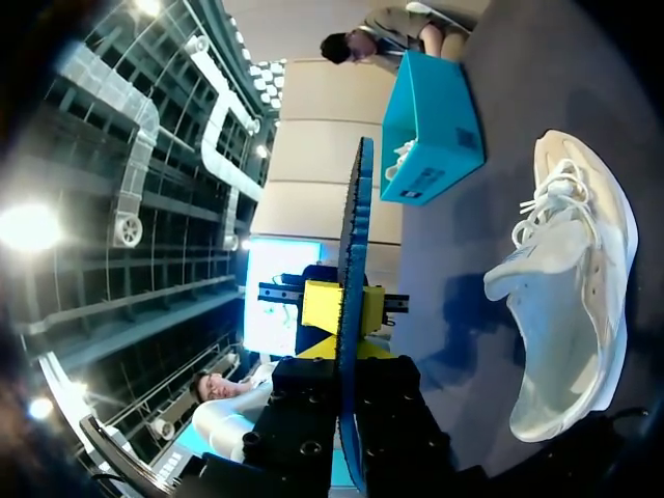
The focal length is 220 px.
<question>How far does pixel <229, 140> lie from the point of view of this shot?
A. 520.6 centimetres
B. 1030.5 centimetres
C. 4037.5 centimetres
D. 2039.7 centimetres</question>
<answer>A</answer>
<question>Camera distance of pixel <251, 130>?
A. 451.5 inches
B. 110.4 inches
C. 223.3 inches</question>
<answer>C</answer>
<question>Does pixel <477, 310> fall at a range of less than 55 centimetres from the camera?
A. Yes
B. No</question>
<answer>A</answer>
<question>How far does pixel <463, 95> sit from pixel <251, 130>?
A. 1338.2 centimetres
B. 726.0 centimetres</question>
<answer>B</answer>
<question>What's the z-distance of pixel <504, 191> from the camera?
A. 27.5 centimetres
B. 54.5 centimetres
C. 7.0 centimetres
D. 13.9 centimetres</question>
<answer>A</answer>
